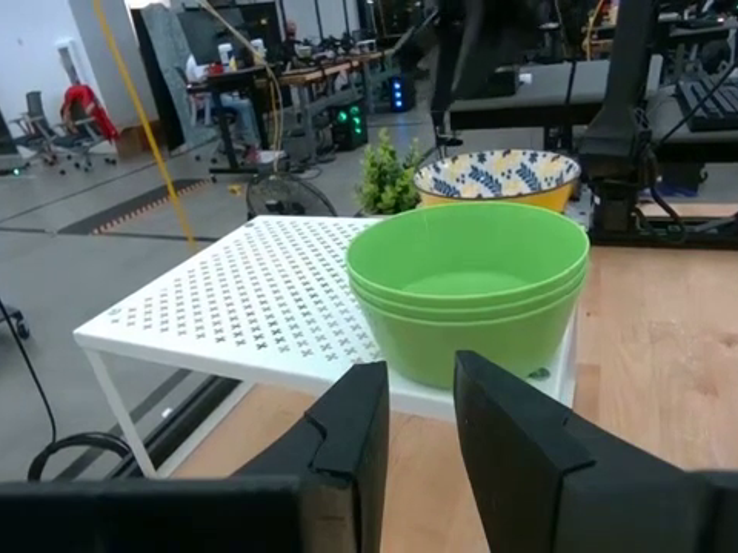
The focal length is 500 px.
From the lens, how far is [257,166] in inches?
166.58

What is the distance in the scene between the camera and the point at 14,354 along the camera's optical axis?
236.9 centimetres

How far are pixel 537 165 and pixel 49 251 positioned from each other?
13.231 feet

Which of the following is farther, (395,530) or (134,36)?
(134,36)

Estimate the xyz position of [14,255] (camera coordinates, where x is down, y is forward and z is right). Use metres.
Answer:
(-0.152, 3.622, -2.608)

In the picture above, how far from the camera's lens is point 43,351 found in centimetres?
234.9

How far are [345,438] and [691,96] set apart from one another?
1268 mm

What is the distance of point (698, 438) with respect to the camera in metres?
0.391

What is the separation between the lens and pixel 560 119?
1.040 m

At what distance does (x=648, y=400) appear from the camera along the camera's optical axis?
43.5cm

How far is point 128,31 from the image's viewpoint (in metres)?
4.927

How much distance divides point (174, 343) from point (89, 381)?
209.2 centimetres

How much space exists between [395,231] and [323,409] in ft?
0.756

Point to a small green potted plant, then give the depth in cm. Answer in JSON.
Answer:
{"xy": [389, 174], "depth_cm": 73.4}

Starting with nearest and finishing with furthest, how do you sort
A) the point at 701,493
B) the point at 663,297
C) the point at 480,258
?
the point at 701,493 < the point at 480,258 < the point at 663,297

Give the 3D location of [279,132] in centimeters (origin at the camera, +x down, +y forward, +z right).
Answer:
(-125.1, 433.9, -78.4)

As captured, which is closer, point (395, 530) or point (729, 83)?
point (395, 530)

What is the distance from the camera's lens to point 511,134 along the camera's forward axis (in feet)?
3.909
